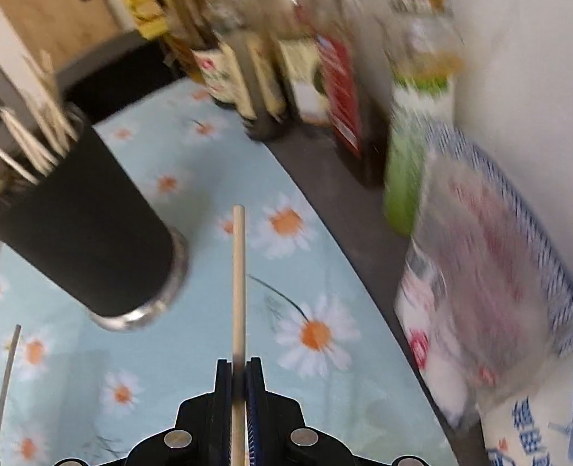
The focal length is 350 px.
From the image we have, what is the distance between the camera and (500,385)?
13.1cm

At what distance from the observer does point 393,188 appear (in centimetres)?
25.5

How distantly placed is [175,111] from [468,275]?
464 millimetres

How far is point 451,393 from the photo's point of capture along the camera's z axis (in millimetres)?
182

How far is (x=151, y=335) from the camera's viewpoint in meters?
0.268

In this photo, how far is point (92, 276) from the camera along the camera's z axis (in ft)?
0.729

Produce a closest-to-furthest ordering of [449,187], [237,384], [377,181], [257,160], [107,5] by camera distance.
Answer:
[237,384]
[449,187]
[377,181]
[257,160]
[107,5]

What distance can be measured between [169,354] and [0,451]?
0.230 metres

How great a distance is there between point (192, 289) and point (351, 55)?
0.740ft

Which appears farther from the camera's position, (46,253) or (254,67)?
(254,67)

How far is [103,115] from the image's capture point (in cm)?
86.5

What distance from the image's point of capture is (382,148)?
289 mm

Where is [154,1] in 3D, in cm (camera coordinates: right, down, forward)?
(-30.6, -62.1, 72.3)

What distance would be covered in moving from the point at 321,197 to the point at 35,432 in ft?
1.158

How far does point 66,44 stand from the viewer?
0.725 m

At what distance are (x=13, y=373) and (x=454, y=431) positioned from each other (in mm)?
414

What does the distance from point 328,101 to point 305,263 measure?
14.6 cm

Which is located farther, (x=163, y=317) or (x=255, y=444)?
(x=163, y=317)

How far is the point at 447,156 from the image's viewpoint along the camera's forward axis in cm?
14.2

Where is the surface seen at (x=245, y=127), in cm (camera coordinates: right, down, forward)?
(-4.3, -11.9, 38.2)

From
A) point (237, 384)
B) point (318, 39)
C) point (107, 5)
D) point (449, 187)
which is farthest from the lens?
point (107, 5)

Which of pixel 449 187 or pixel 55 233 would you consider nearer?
pixel 449 187

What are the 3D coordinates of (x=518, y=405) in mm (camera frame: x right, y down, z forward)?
(128, 82, 138)
